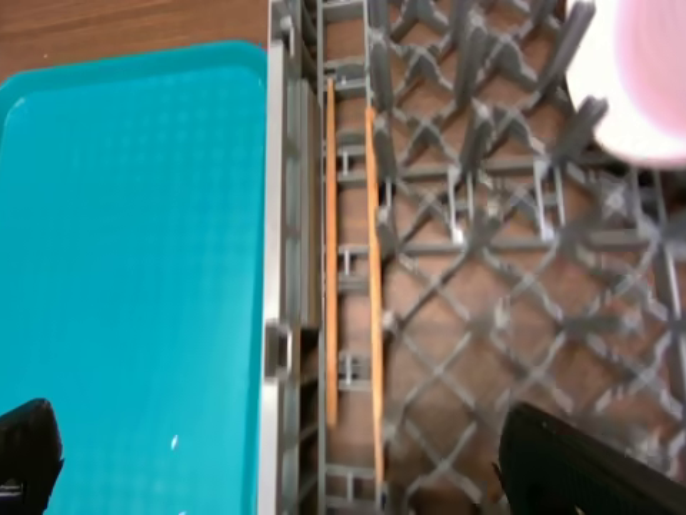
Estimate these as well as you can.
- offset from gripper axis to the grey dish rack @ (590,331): Right 17 centimeters, down 7 centimeters.
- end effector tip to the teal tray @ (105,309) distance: 29 centimeters.
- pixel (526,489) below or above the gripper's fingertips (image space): Below.
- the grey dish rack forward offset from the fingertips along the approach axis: 15 centimeters.
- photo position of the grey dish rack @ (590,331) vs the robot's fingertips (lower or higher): Higher.
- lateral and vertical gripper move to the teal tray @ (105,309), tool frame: Left 13 centimeters, down 11 centimeters.
